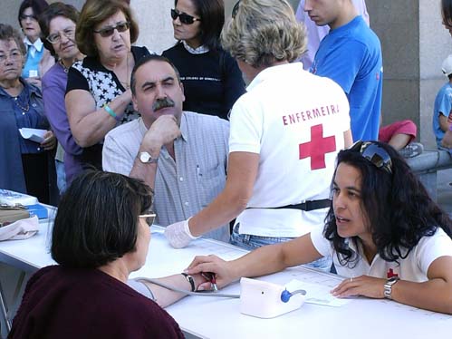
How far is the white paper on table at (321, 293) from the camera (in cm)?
216.8
